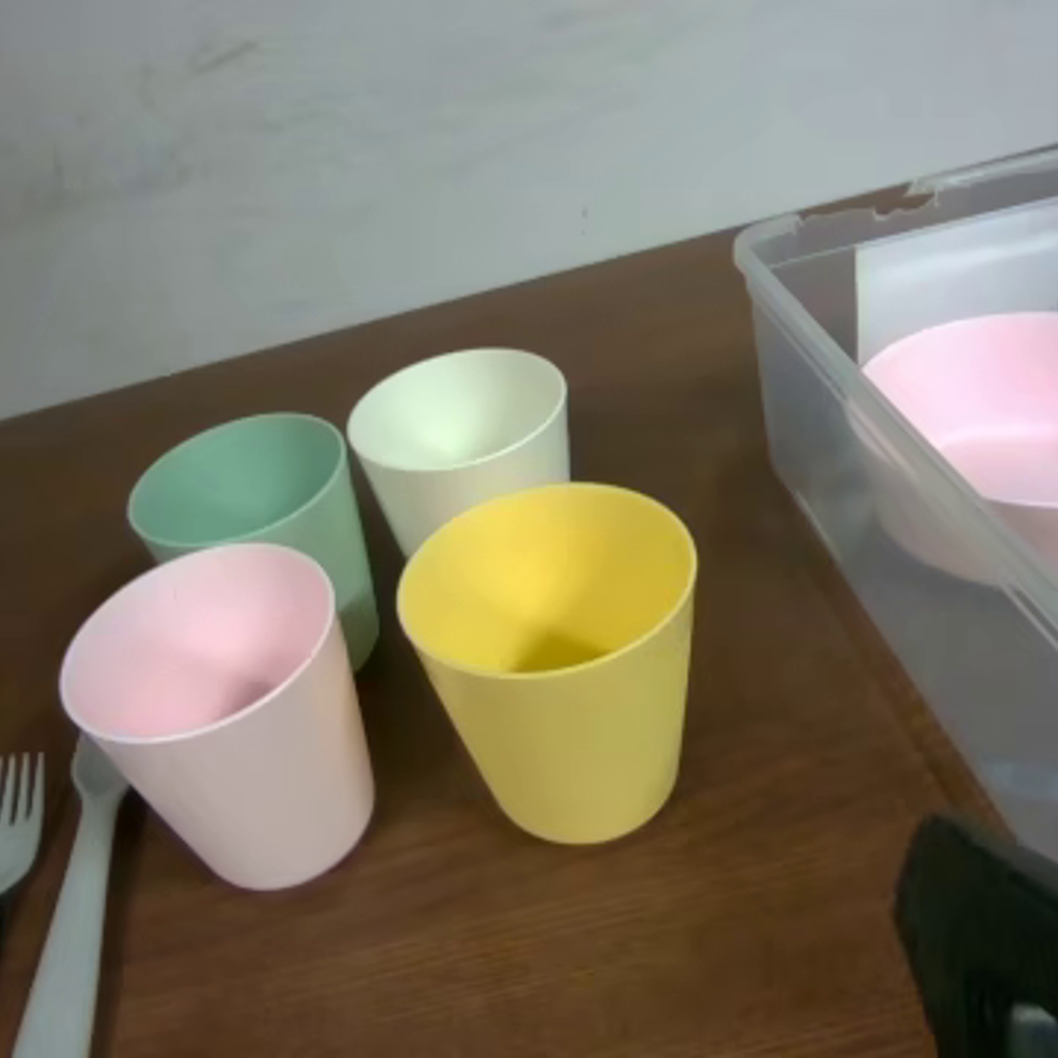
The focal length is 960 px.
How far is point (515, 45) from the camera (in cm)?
54.3
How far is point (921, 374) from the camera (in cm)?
37.4
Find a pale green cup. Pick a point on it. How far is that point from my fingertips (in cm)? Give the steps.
Where the fingertips would meet: pixel (448, 869), depth ≈ 9.5 cm
Pale green cup: pixel (254, 486), depth ≈ 36.7 cm
Forward = object depth − fingertip depth = 36.7 − 9.5 = 27.2 cm
Right of the fingertips ≈ -7.7 cm
Down from the fingertips ≈ -5.1 cm
Total distance = √(forward² + right² + down²) = √(27.2² + (-7.7)² + (-5.1)²) = 28.7 cm
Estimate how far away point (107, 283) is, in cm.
59.3
